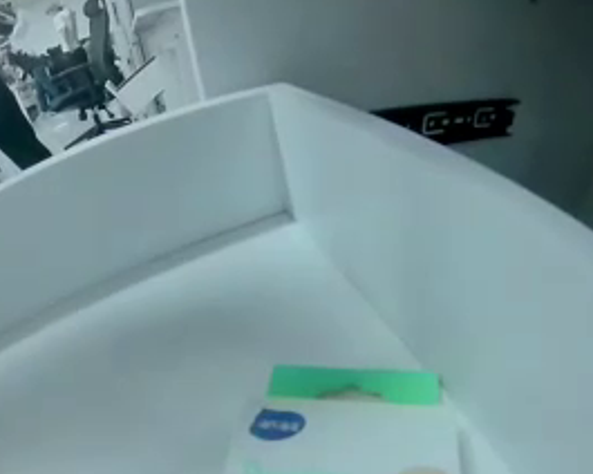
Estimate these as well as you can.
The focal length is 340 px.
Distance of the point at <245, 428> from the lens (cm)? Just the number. 8.7
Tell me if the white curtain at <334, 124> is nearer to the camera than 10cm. no white curtain in view
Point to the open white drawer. <128, 367>
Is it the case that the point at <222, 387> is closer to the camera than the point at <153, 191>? yep
